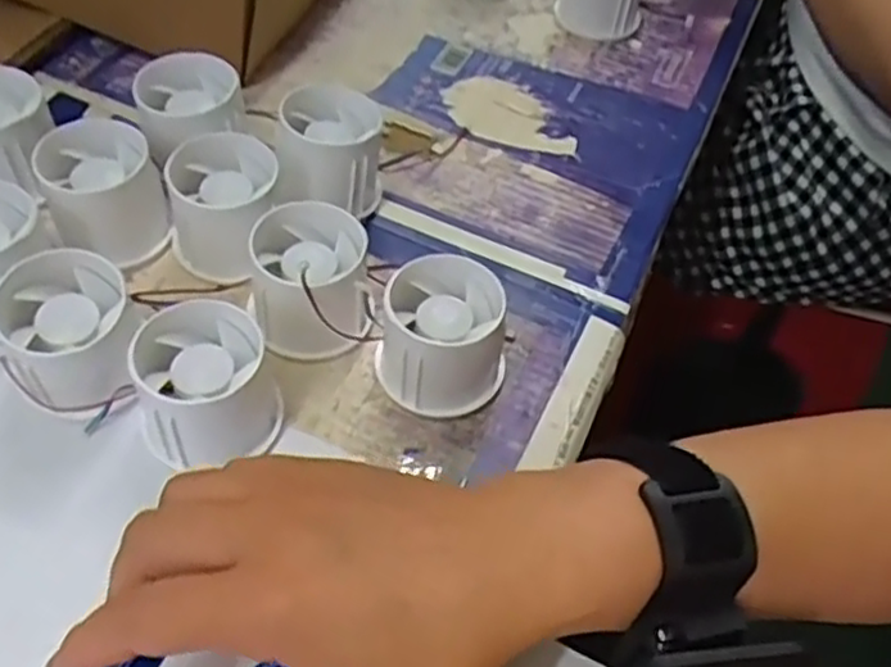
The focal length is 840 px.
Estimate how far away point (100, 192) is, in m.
0.38
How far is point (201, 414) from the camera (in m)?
0.32
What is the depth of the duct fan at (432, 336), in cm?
36.9
